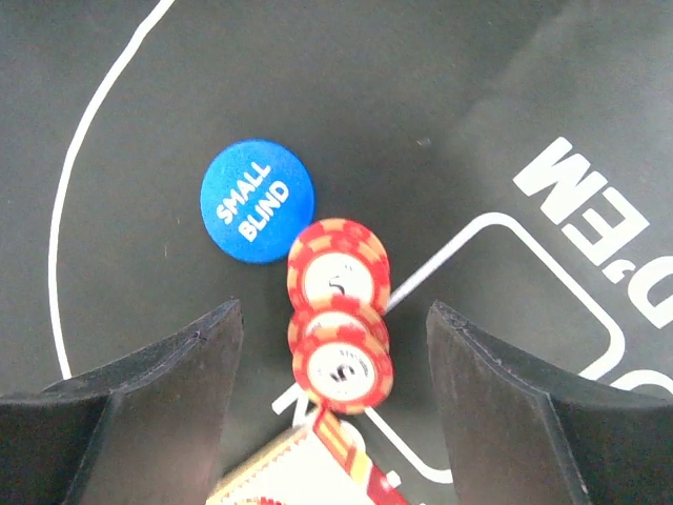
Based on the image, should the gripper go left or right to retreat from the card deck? right
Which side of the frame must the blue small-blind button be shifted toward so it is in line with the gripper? right
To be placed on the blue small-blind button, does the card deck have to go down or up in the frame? up
